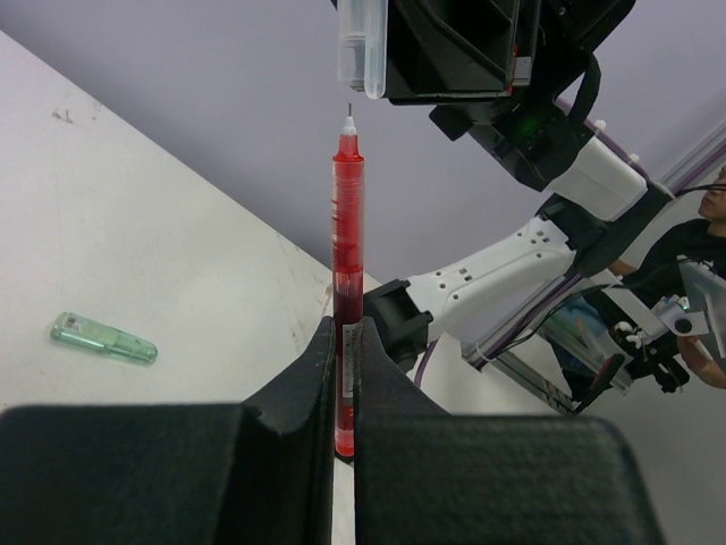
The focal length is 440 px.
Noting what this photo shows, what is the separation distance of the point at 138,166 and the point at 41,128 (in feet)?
0.376

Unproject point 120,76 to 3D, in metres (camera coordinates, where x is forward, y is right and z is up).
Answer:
(0.693, -0.395, 0.315)

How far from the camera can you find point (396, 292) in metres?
0.475

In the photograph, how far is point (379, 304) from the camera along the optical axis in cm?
46.3

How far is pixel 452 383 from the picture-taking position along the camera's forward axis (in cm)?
72.5

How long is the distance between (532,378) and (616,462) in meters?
1.018

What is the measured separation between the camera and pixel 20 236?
0.415m

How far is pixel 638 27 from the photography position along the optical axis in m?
0.594

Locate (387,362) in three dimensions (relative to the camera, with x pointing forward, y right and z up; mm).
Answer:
(110, 4, -22)

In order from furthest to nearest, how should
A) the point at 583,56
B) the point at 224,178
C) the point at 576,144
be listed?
1. the point at 224,178
2. the point at 576,144
3. the point at 583,56

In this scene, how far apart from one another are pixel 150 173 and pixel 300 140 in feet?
0.754

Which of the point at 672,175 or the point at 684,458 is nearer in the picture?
the point at 672,175

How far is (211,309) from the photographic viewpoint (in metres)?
0.507

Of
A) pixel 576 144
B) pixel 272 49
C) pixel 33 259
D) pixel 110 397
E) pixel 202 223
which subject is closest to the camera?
pixel 576 144

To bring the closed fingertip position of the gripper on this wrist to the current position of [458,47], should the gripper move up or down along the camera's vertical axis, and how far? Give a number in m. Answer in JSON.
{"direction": "up", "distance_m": 0.100}

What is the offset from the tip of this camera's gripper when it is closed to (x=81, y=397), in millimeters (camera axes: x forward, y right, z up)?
(197, -220, -72)

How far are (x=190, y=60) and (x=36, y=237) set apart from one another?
38.8cm

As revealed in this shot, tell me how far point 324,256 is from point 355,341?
667 millimetres

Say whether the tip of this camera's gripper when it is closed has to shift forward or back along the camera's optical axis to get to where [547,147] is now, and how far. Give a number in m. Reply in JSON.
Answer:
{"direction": "forward", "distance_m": 0.145}

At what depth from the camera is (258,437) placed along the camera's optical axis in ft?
0.134

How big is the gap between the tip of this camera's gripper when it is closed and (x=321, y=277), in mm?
570

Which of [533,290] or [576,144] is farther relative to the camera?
[533,290]

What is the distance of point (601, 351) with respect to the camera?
1339 mm

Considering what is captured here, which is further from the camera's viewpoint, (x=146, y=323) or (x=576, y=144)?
(x=146, y=323)

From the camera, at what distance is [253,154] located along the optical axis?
72.8 centimetres

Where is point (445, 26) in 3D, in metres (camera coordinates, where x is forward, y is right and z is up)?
(0.137, 0.023, 0.078)

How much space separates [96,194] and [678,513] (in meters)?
2.695
